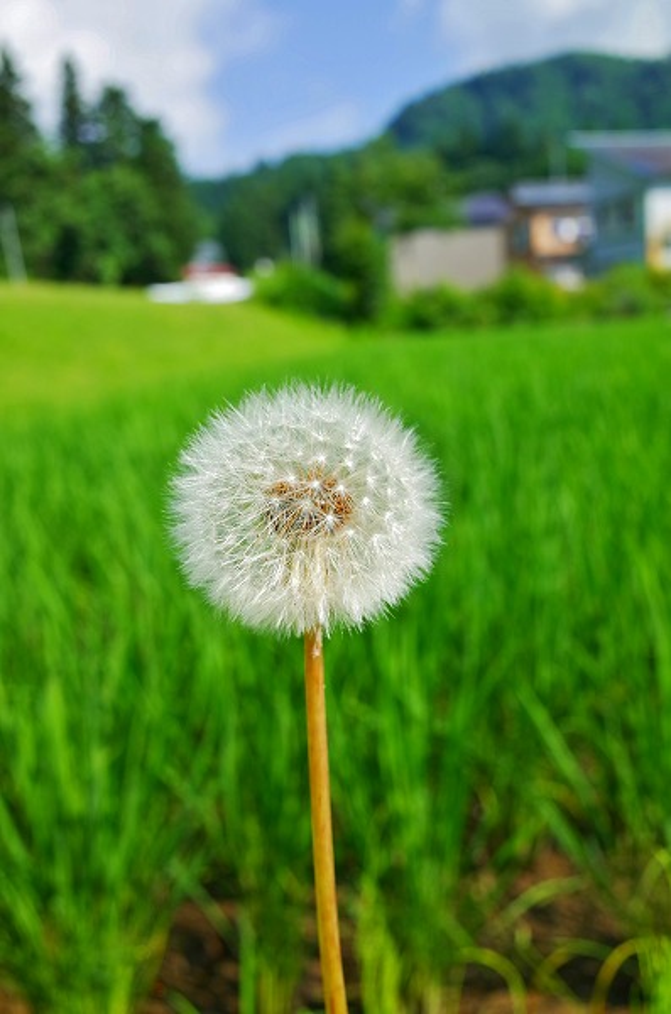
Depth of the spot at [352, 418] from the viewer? 28.0 centimeters
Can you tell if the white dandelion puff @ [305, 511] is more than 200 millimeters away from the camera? yes
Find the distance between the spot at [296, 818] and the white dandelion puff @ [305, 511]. 6.0 centimeters
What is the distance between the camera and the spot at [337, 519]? 28.0 centimeters
